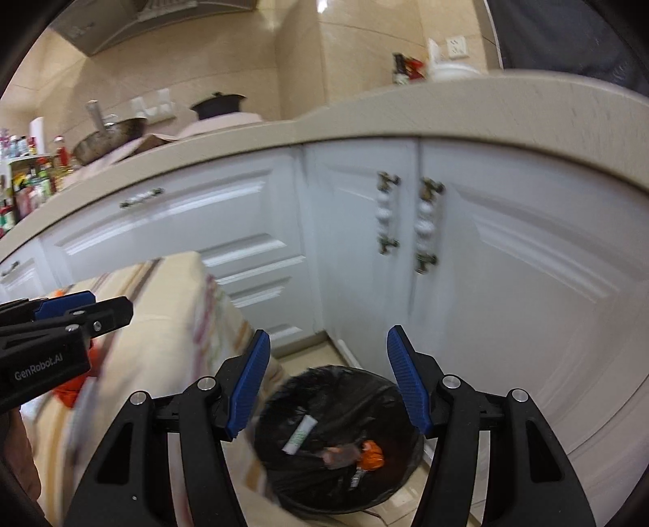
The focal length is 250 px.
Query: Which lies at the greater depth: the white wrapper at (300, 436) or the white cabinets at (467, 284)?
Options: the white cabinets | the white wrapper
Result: the white wrapper
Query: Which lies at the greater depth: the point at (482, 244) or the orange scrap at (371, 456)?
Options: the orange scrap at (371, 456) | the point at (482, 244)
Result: the orange scrap at (371, 456)
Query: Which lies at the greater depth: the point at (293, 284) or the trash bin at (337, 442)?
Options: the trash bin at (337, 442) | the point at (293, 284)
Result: the point at (293, 284)
